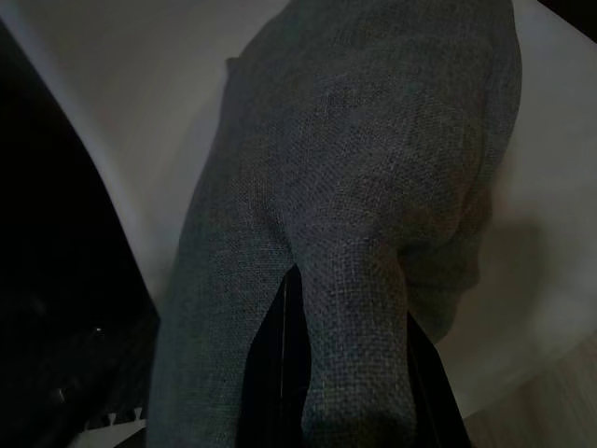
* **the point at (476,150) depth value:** 12.6 centimetres.
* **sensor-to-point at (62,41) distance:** 30.7 centimetres.
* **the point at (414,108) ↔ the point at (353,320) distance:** 7.8 centimetres.
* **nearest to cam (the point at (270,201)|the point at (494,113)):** The point at (270,201).
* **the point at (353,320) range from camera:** 7.0 centimetres.
